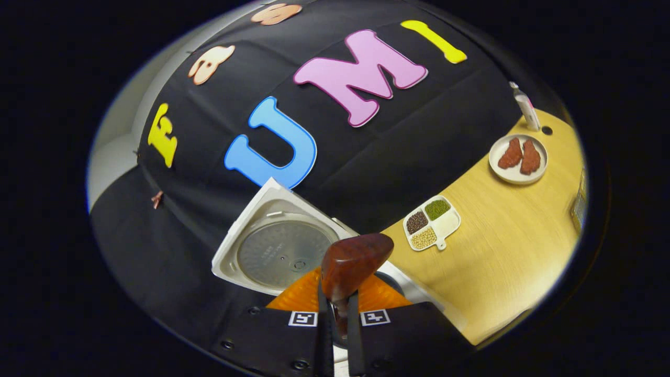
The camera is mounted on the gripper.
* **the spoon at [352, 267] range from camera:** 2.9 inches
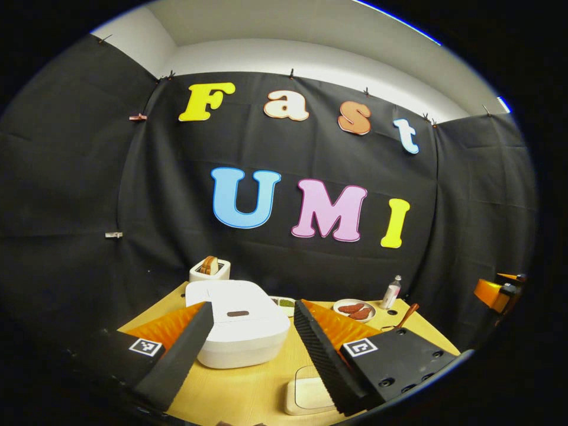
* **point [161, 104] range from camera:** 29.9 inches
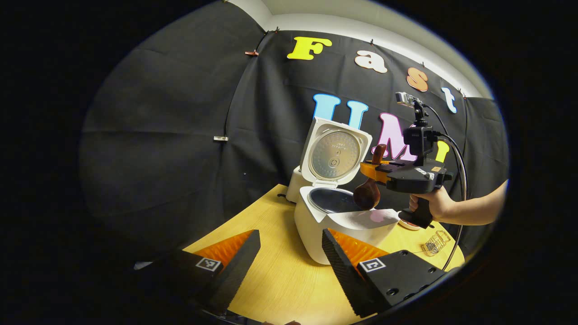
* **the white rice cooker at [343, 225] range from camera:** 9.6 inches
